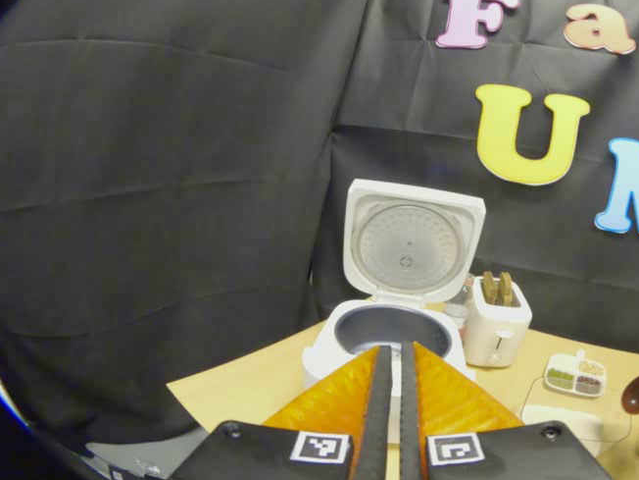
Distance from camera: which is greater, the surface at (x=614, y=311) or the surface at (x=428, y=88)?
The surface at (x=428, y=88)
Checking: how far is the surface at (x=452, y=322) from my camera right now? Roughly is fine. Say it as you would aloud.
Fifty-six centimetres
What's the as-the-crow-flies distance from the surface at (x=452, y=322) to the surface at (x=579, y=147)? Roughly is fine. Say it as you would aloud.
Sixty-eight centimetres
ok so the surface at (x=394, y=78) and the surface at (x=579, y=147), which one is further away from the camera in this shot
The surface at (x=394, y=78)
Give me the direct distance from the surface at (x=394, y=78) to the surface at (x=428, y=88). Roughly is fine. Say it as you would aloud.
Fifteen centimetres
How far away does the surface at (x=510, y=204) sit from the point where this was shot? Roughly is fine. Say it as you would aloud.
Eighty centimetres
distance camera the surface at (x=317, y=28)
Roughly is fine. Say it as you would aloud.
Ninety-one centimetres
